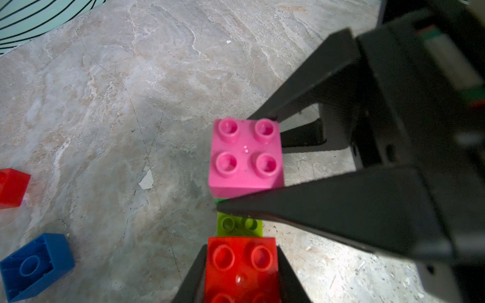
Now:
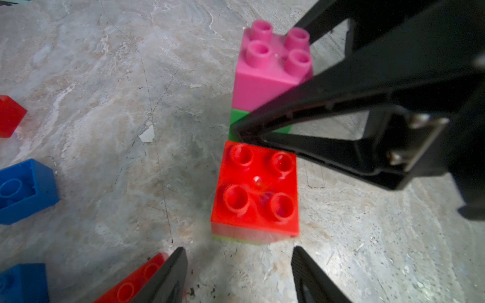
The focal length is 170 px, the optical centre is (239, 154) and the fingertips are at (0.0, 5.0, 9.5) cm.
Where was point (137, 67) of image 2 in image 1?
[127, 108]
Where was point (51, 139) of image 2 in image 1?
[58, 201]
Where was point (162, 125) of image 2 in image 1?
[159, 168]
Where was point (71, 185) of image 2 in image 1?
[83, 246]
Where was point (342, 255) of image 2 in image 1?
[344, 277]
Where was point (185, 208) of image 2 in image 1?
[191, 253]
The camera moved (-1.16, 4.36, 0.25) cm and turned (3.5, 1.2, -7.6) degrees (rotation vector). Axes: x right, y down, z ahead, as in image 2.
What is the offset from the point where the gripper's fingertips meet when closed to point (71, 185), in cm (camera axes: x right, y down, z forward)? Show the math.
In image 1: (83, 246)
Lens distortion: small, but non-square pixels can throw off triangulation
Estimated depth ≈ 14.6 cm
Right of the camera ≈ -14.5 cm
Down from the camera ≈ 2.5 cm
Offset = (right, down, depth) - fingertips = (-14.5, 2.5, 14.6) - (0.0, 5.0, 9.5) = (-14.5, -2.5, 5.1) cm
Would the fingertips close on that exact spot? no
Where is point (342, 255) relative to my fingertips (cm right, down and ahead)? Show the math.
In image 1: (344, 277)
Lens distortion: small
Without the rotation = (344, 277) rotated by (-3.5, -1.2, 7.6) degrees = (326, 305)
Parallax in y = 305 - 255 = 50 px
Pixels from centre = 305 - 154 = 151 px
Depth = (focal length · move down - pixels from centre · move ahead) / parallax = (170 · 4.36 - 151 · 0.25) / 50 = (741.2 - 37.75) / 50 = 703.45 / 50 = 14.1 cm
Right of the camera ≈ 8.6 cm
Down from the camera ≈ 7.9 cm
Offset = (right, down, depth) - fingertips = (8.6, 7.9, 14.1) - (0.0, 5.0, 9.5) = (8.6, 2.9, 4.6) cm
Would the fingertips close on that exact spot? no
